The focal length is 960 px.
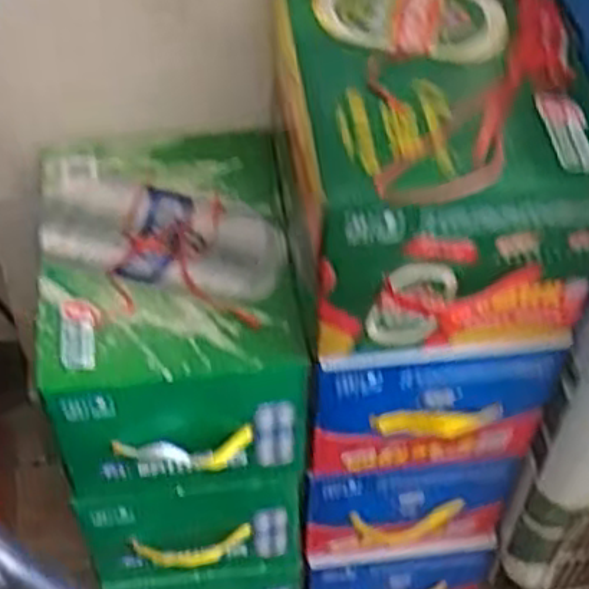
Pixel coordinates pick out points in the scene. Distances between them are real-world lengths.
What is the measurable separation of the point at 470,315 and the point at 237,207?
246mm

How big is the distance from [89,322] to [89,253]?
6.8 cm

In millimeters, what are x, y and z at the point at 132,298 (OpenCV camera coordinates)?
(-129, 3, 778)

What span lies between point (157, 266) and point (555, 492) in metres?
0.416

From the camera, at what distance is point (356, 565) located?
101.4cm

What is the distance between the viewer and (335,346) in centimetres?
73.1

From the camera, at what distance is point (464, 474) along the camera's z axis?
0.905m

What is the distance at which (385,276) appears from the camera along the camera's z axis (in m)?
0.671

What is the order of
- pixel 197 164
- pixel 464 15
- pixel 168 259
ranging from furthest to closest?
pixel 197 164
pixel 168 259
pixel 464 15

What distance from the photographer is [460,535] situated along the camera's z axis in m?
1.012

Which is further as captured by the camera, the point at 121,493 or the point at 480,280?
the point at 121,493

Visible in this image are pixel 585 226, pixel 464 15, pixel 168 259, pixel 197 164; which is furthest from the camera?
pixel 197 164

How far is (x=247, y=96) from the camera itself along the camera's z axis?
86.2 centimetres

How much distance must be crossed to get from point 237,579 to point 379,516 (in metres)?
0.181

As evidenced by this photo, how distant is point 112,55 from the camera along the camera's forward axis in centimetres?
83.8

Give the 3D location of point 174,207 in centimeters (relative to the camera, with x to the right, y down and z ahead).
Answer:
(-10.5, -7.6, 85.6)

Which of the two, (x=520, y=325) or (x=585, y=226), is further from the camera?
(x=520, y=325)

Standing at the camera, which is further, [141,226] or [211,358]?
[141,226]

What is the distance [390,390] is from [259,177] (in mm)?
233

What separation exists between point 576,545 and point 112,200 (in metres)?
0.565

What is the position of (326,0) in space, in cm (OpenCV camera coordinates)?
(2.5, -22.6, 74.7)

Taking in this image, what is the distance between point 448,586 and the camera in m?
1.093

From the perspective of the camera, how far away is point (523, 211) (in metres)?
0.635
